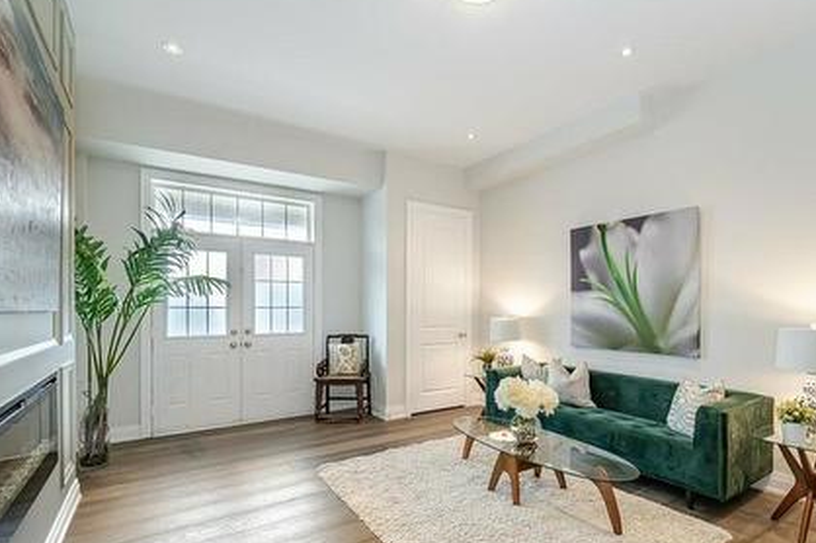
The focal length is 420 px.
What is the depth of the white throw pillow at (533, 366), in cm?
401.6
